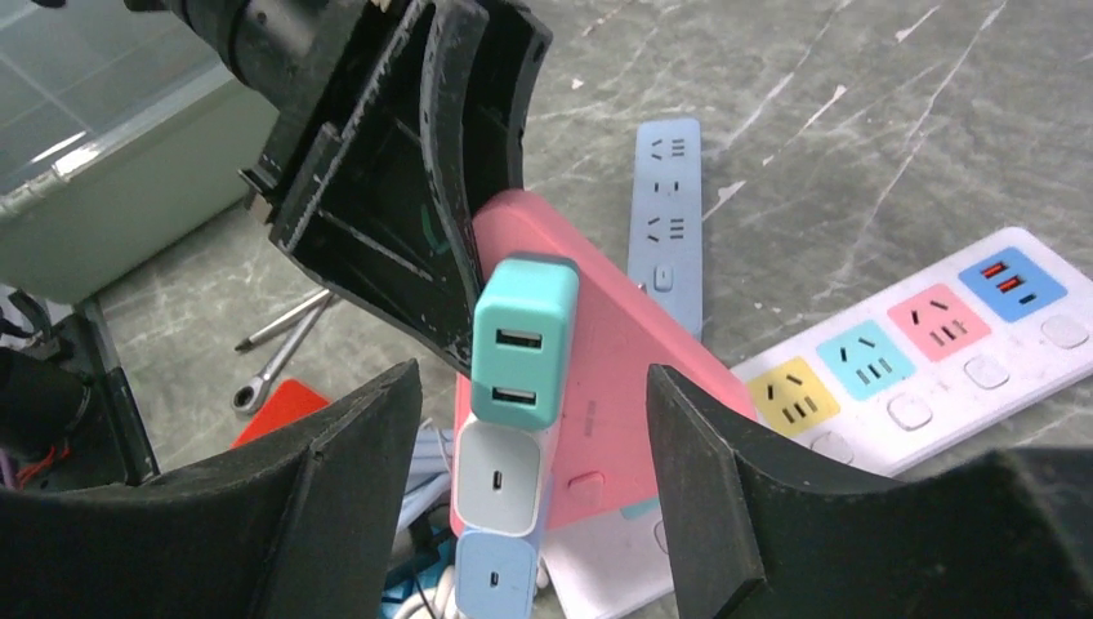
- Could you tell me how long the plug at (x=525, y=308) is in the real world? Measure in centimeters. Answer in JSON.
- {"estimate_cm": 5.1}
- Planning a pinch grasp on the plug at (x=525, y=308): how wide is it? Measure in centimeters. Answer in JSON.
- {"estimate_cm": 2.6}
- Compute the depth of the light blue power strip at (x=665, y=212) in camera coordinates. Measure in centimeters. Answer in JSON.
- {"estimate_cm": 35.3}
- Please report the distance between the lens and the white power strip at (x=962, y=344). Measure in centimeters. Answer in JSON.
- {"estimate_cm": 27.0}
